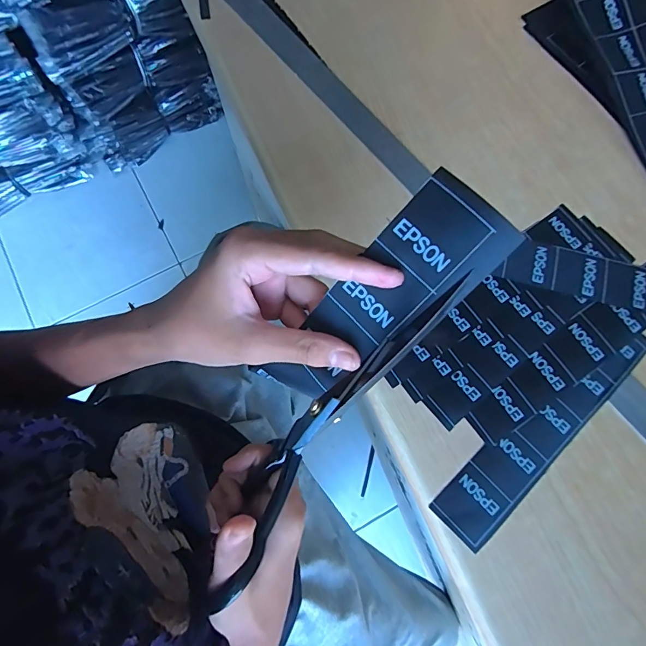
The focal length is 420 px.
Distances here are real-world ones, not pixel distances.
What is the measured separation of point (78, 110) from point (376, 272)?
43.72 inches

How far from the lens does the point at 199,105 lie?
115.7 cm

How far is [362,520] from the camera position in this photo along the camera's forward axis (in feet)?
3.203

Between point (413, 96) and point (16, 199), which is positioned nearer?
point (413, 96)

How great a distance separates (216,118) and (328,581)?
1186 millimetres

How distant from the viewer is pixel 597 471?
0.302 meters

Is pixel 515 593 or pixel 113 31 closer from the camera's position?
pixel 515 593

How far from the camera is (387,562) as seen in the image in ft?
1.945

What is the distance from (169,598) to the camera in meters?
0.257

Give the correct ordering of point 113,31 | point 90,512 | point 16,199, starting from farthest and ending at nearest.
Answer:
point 16,199 → point 113,31 → point 90,512

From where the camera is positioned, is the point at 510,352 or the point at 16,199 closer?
the point at 510,352

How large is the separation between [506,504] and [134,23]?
108.3 cm

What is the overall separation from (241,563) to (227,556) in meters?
0.010

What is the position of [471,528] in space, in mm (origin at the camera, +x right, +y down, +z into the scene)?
(103, 143, 293)

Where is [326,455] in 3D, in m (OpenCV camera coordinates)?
(0.009, 0.326, 1.036)

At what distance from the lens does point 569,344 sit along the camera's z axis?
0.325 metres

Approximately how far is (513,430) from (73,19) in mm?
1039

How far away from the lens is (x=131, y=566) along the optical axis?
0.830ft

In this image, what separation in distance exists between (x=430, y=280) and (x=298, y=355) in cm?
7.8

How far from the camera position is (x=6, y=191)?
1.093m

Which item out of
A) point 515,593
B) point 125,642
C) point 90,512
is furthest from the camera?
point 515,593

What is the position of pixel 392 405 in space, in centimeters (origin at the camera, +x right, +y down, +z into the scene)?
(5.2, 6.2, 31.7)

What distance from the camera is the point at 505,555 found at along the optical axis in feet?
0.942
